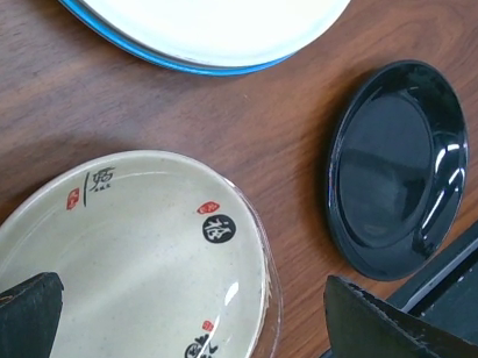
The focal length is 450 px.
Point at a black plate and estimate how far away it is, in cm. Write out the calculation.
Pixel: (399, 149)
Edge pixels: (381, 279), (412, 61)
Size in the image = √((412 − 381)² + (279 − 61)²) = 220 px
Physical size ≈ 15.0 cm
Distance from the camera = focal length × physical size ÷ size in the image = 450 × 15.0 ÷ 220 = 30.7 cm
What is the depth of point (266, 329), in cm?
29.0
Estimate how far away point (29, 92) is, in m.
0.195
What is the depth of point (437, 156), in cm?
34.5
